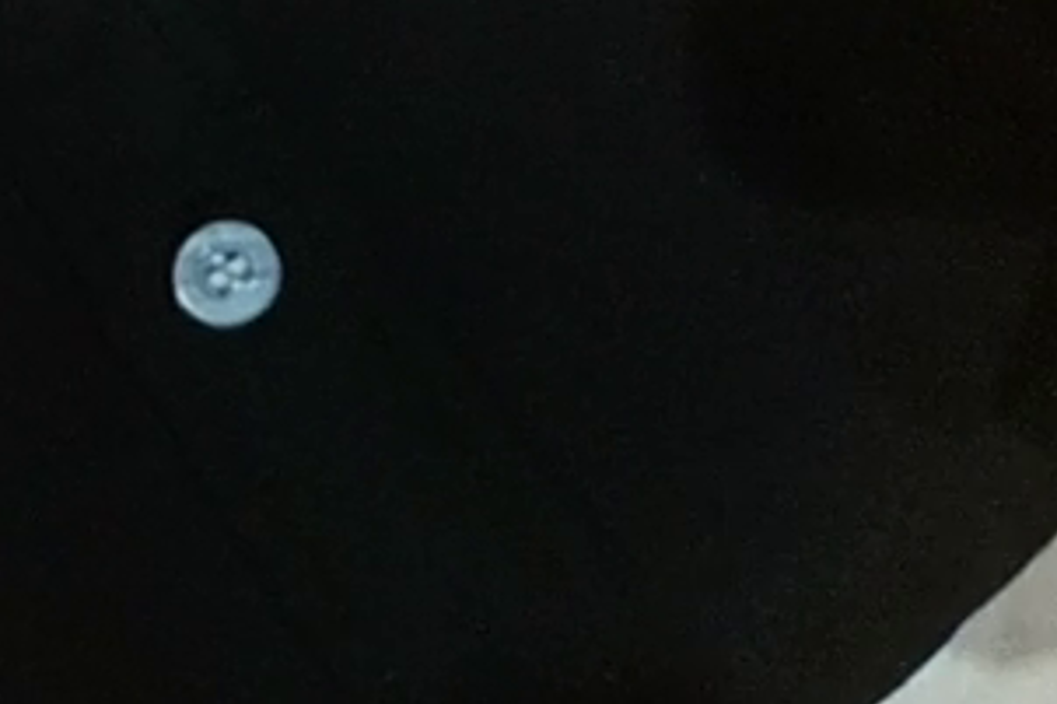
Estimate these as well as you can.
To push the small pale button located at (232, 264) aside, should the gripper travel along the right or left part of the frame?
left
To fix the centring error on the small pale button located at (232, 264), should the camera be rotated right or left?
left
